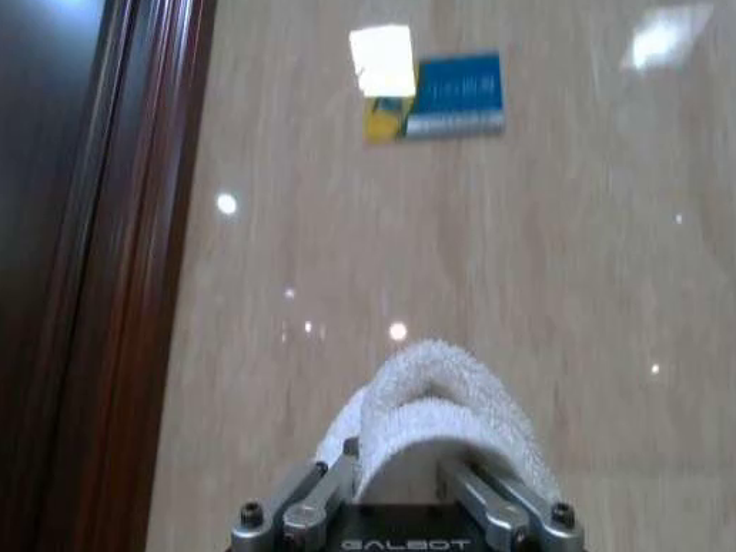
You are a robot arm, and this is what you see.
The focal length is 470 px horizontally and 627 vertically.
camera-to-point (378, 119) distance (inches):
17
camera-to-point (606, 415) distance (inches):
13
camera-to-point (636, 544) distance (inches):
12
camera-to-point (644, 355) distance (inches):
13
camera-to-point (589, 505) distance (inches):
12
